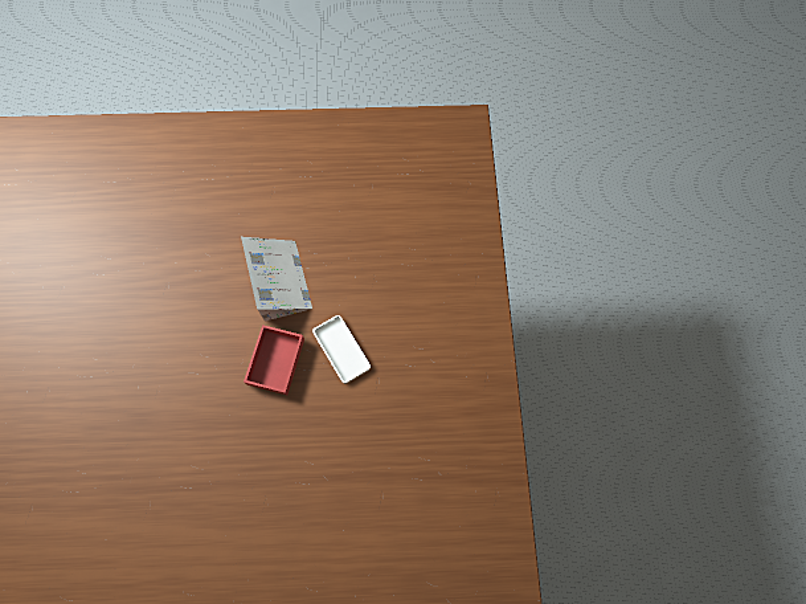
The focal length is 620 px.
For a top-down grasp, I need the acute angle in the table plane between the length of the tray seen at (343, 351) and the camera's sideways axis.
58 degrees

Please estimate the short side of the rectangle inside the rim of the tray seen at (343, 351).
4.2 cm

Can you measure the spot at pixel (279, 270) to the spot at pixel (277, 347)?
11.3 cm

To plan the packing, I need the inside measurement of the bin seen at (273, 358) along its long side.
7.9 cm

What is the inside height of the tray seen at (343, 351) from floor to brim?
0.8 cm

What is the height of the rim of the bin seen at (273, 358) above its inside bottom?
2.2 cm

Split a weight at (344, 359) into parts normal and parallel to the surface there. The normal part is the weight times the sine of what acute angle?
90 degrees

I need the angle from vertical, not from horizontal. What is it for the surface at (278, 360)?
90 degrees

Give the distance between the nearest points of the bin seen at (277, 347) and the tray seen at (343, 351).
1.5 cm

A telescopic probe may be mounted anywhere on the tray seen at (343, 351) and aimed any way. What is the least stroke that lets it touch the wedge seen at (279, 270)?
3.0 cm

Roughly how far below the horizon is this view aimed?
72 degrees

